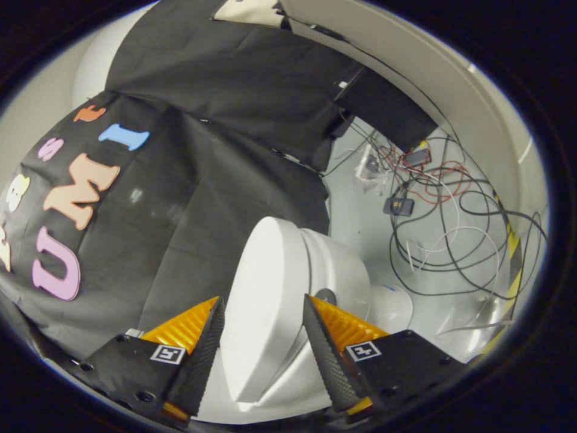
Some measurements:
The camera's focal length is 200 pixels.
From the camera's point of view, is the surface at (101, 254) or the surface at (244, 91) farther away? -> the surface at (244, 91)
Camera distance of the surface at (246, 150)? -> 973 millimetres
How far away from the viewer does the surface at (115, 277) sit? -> 482 millimetres
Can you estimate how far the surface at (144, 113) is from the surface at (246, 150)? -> 698 millimetres
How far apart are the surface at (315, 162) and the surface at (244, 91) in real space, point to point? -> 619 millimetres
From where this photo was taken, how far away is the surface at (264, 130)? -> 982 millimetres
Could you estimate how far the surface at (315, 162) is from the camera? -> 1111 millimetres
